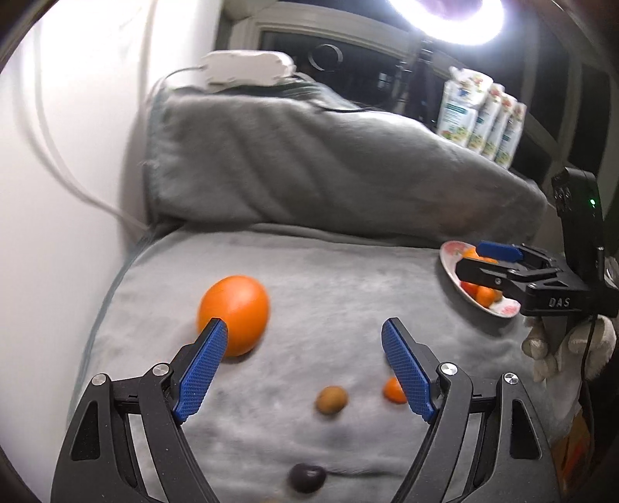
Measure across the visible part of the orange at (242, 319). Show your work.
Real size ≈ 6.0 cm
Edges: (208, 289), (261, 336)
Size in pixels = √((261 - 208)² + (336 - 289)²) = 71 px
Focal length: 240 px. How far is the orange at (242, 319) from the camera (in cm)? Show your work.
Depth = focal length · real size / size in pixels = 240 · 6.0 / 71 = 20.3 cm
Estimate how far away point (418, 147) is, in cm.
28.0
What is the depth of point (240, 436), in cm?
14.2
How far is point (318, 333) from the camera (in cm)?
23.7
